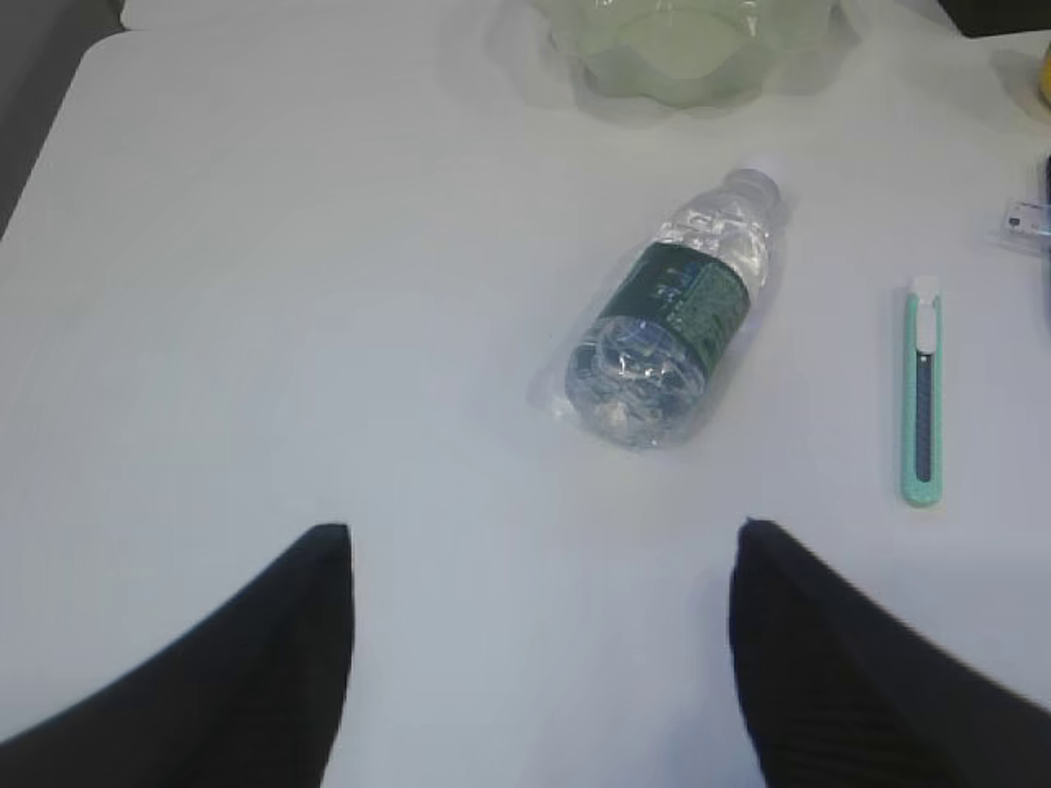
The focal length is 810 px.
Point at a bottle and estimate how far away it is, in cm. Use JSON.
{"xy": [641, 370], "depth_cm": 34.8}
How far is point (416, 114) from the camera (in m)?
0.558
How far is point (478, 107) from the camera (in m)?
0.556
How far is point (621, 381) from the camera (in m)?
0.351
